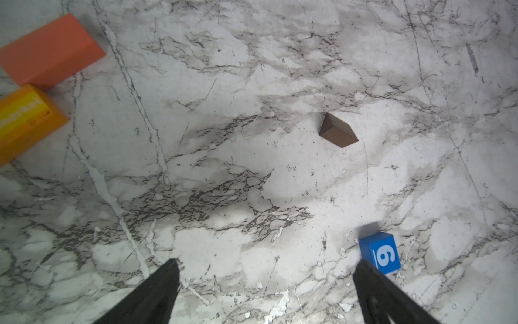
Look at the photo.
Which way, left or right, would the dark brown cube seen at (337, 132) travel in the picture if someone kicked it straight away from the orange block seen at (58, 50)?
Right.
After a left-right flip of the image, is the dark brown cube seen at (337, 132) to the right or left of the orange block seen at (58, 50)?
Left.
